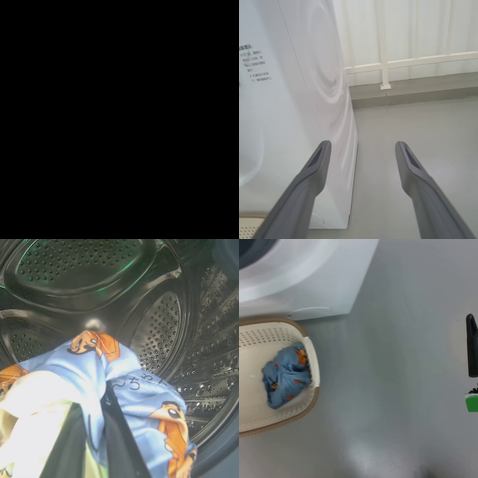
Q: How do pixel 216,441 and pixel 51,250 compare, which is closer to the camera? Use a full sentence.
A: Between pixel 216,441 and pixel 51,250, the one that comes first in depth is pixel 216,441.
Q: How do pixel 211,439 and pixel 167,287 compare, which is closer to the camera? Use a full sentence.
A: Between pixel 211,439 and pixel 167,287, the one that comes first in depth is pixel 211,439.
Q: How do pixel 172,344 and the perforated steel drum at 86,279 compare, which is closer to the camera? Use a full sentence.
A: Between pixel 172,344 and the perforated steel drum at 86,279, the one that comes first in depth is the perforated steel drum at 86,279.
